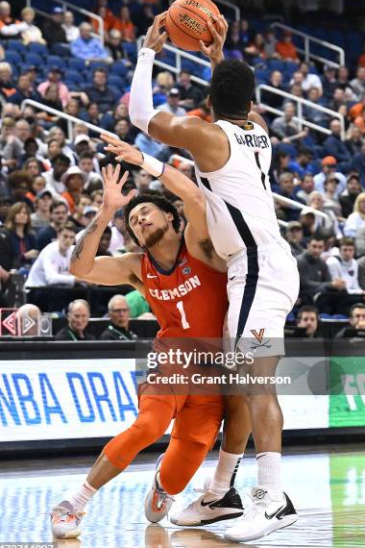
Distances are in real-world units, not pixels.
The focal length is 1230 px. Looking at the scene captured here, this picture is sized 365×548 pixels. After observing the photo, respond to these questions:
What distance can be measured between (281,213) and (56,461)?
25.2 ft

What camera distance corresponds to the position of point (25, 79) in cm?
1750

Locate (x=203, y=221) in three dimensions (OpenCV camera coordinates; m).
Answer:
(0.11, -0.28, 6.61)

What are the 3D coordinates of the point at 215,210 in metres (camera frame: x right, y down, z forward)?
(0.18, -0.34, 6.55)

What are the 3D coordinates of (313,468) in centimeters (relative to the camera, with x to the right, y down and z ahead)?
(106, 158, 995)

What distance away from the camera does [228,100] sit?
6.66 m

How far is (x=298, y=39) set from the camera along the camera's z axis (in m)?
26.7

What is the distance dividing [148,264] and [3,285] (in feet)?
18.1

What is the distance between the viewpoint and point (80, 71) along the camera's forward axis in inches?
787

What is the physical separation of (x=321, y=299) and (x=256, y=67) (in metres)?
9.06

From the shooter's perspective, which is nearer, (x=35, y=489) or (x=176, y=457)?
(x=176, y=457)

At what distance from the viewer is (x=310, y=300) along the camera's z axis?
14.9 metres

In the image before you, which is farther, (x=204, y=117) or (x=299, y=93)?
(x=299, y=93)

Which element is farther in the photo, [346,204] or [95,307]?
[346,204]

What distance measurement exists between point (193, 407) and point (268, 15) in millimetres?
21292

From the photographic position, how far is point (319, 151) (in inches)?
841

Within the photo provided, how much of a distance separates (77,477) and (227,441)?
278 centimetres

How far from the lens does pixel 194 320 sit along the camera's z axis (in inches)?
270

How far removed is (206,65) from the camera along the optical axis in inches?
869

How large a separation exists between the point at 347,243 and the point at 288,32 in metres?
11.2

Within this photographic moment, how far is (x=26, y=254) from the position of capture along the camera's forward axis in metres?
13.5

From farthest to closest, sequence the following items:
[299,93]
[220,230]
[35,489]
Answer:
[299,93] > [35,489] > [220,230]

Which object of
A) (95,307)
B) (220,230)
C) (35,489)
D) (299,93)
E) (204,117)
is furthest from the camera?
(299,93)
